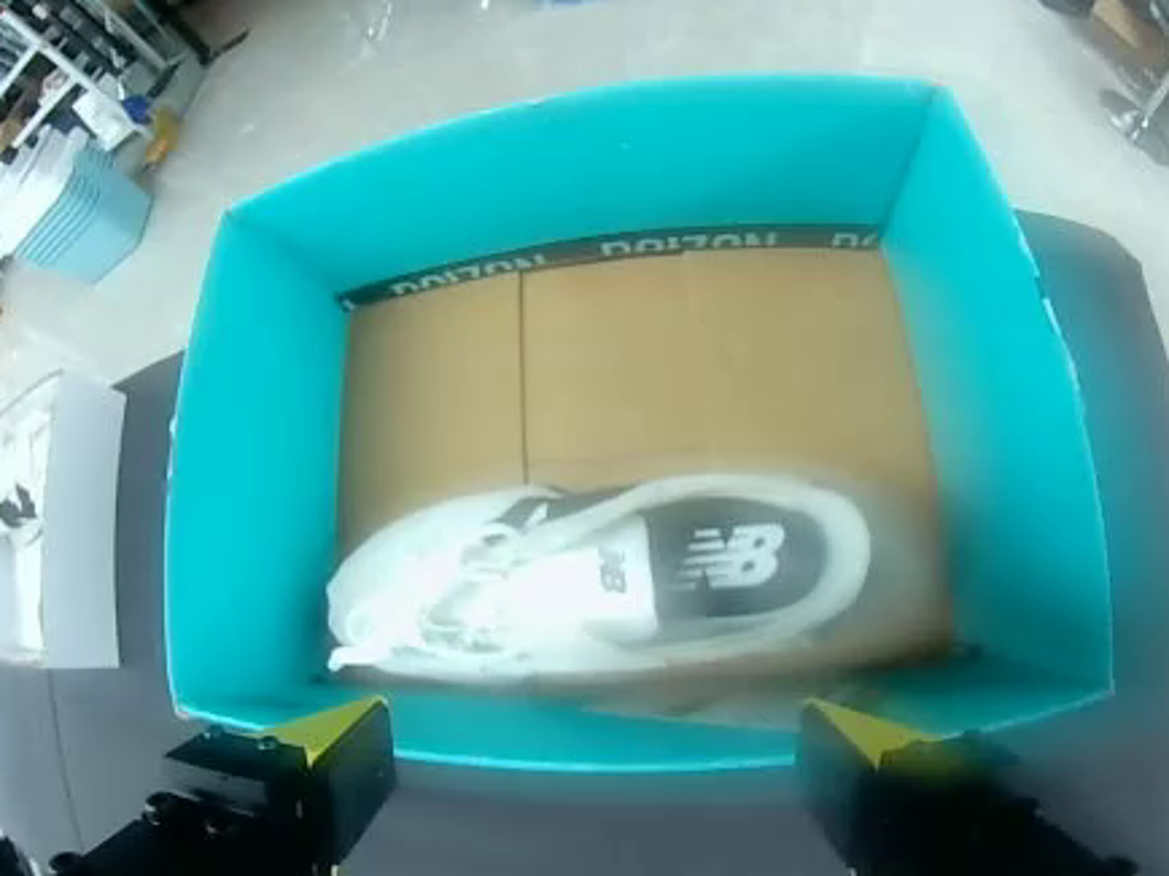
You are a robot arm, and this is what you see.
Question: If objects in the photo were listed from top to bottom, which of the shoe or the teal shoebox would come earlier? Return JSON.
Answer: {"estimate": "the teal shoebox"}

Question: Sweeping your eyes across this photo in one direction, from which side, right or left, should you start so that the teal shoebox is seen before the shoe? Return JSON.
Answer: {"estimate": "right"}

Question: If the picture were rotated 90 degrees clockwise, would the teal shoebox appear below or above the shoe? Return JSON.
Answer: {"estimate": "below"}

